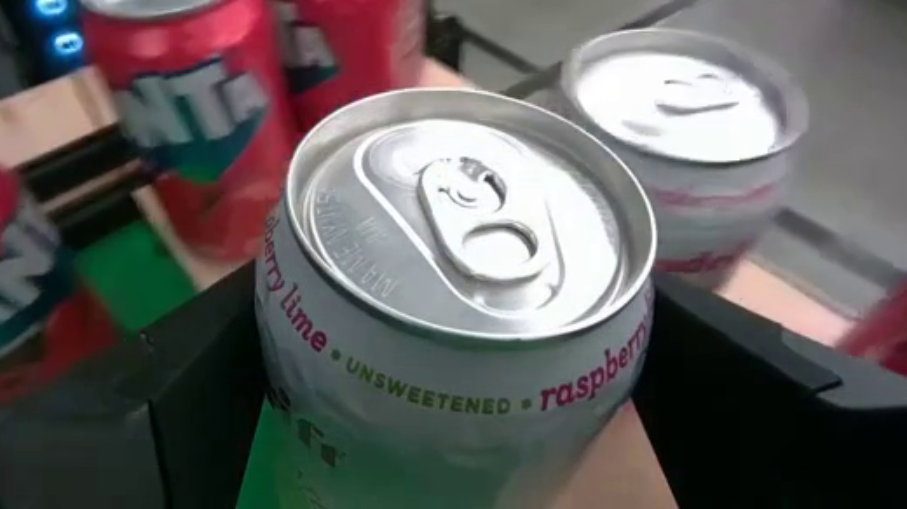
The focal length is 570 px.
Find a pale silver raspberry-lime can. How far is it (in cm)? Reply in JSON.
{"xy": [456, 316], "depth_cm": 7.0}
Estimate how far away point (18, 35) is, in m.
1.517
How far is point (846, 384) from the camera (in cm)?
6.1
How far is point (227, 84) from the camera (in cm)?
18.9
